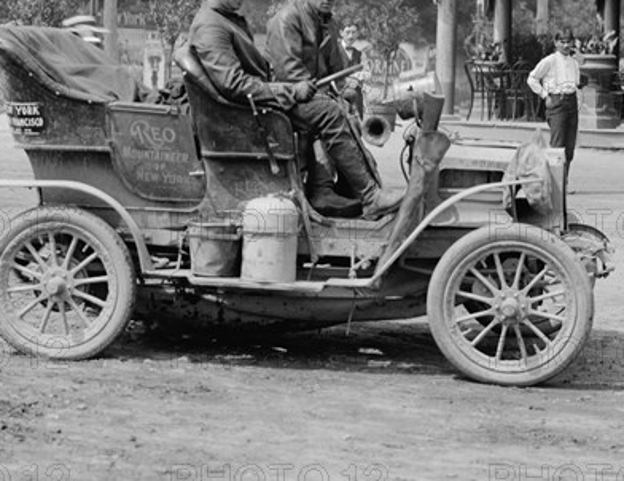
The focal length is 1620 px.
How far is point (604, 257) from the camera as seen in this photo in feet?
27.3

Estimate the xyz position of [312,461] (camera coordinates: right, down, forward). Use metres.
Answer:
(0.00, 0.85, 6.28)

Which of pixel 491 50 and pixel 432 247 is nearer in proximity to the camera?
pixel 432 247

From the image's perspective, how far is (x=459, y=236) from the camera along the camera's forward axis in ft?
26.7

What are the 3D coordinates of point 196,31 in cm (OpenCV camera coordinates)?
(-59, -106, 820)

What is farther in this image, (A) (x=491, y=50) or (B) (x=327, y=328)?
(A) (x=491, y=50)

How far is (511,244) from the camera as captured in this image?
7804mm

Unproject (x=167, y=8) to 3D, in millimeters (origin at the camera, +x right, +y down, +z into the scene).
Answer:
(-4682, -7524, 52529)

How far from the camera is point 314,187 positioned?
8480mm

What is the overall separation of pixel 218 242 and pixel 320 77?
3.66 ft

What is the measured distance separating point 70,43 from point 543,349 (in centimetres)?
303

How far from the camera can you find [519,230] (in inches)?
307

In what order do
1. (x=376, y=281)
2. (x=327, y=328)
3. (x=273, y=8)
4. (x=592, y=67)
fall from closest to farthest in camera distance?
(x=376, y=281), (x=327, y=328), (x=592, y=67), (x=273, y=8)

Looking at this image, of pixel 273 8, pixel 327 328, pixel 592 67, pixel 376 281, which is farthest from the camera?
pixel 273 8

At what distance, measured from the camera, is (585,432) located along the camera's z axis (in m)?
6.98

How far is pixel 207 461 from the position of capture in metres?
6.19

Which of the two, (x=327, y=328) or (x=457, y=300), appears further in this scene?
(x=327, y=328)

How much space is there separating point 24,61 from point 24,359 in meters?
1.52

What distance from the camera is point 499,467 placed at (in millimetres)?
6312

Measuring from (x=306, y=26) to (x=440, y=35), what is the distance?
17.5 m

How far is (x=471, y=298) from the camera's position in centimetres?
791

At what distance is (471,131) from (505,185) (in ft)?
54.8

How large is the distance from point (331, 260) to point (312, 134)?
657mm
